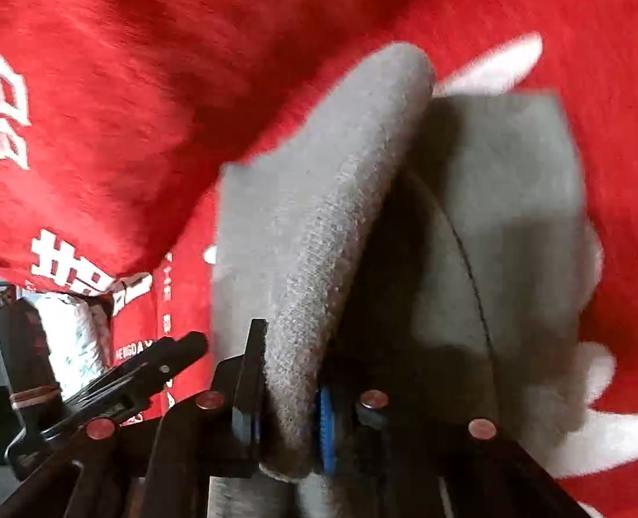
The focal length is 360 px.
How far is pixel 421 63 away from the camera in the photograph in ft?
0.378

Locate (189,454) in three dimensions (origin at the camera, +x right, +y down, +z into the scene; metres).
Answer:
(-0.025, 0.040, 0.061)

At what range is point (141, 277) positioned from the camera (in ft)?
2.349

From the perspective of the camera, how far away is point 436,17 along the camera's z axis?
0.177m

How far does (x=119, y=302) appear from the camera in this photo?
2.744 feet

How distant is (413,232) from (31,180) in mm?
512

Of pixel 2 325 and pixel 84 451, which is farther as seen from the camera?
pixel 2 325

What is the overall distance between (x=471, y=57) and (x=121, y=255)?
54.8 cm

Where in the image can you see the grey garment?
(327, 205)

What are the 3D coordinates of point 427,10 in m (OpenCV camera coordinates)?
(0.072, -0.153, 0.178)

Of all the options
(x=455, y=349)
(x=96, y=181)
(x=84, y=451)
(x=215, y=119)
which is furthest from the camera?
(x=96, y=181)

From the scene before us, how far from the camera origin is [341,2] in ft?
0.560

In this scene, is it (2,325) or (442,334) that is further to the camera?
(2,325)

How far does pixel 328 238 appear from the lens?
0.099 m

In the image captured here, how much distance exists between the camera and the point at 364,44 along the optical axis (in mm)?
212

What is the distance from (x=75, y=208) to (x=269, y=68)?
33.3 cm

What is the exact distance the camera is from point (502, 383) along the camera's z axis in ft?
0.413

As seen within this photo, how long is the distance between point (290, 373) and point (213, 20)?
0.641 feet
